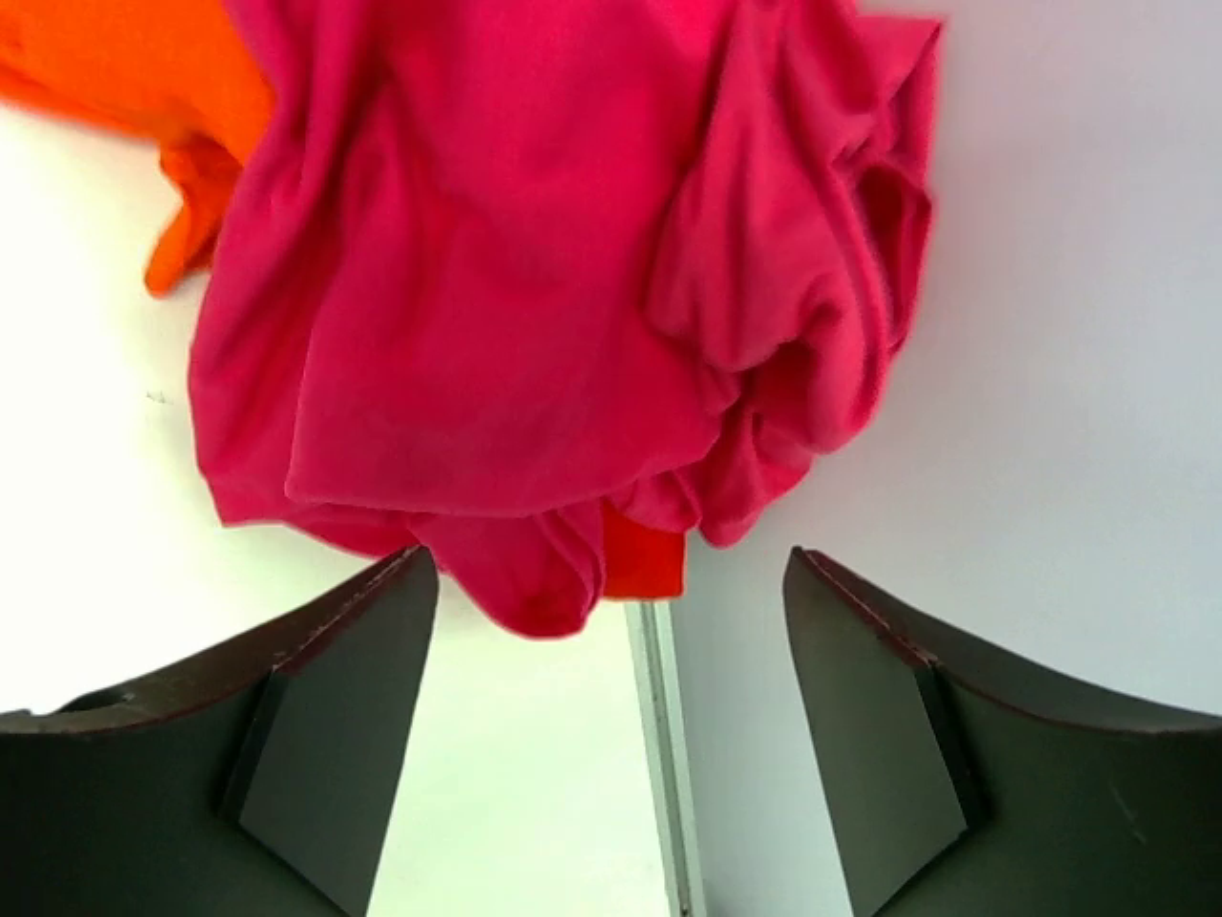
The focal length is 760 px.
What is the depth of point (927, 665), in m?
0.084
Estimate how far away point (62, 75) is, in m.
0.190
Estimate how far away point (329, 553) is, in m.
0.298
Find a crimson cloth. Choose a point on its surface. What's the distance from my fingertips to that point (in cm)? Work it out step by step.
Where the fingertips would meet: pixel (604, 560), depth ≈ 14.9 cm
Crimson cloth: pixel (558, 258), depth ≈ 21.5 cm
Forward = object depth - fingertip depth = 21.5 - 14.9 = 6.6 cm
Right of the fingertips ≈ -1.3 cm
Down from the fingertips ≈ -7.7 cm
Distance = sqrt(forward^2 + right^2 + down^2) = sqrt(6.6^2 + (-1.3)^2 + (-7.7)^2) = 10.2 cm
